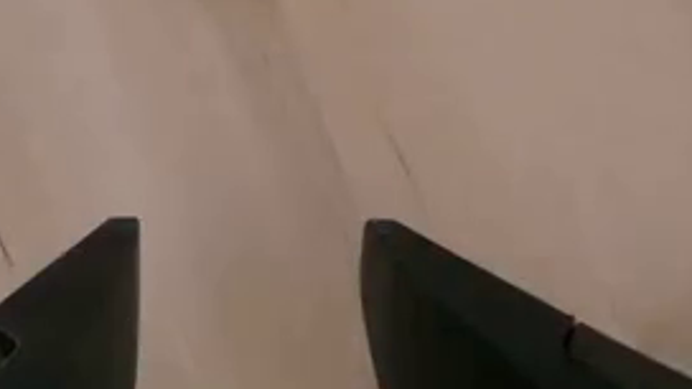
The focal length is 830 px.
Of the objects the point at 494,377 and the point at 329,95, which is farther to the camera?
the point at 329,95

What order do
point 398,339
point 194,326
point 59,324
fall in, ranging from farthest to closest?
1. point 194,326
2. point 398,339
3. point 59,324

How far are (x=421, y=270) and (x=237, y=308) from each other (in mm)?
112

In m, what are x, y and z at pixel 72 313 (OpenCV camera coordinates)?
(-0.025, 0.011, 0.075)

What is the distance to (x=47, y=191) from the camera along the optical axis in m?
0.197

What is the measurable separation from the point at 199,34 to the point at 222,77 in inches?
0.51

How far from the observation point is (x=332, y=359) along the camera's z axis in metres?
0.199

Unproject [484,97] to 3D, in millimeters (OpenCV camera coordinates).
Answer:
(33, -24, 210)

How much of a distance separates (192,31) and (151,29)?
0.42 inches

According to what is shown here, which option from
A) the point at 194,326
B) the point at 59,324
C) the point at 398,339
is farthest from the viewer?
the point at 194,326

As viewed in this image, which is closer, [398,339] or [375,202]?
[398,339]

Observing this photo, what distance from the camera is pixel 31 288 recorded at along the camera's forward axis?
7.8 cm

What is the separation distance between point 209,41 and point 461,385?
14.2cm

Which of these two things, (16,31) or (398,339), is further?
(16,31)

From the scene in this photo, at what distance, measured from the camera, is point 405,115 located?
0.207 metres

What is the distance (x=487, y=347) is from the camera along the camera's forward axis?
77mm

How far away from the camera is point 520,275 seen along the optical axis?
0.205m

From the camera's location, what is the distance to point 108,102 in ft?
0.660

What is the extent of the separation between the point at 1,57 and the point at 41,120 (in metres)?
0.021

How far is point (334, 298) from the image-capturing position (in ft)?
0.658

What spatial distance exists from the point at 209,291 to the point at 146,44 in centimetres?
6.4

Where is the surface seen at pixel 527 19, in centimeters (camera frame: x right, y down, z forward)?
(4.4, -4.4, 21.3)

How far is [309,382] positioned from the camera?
198 millimetres
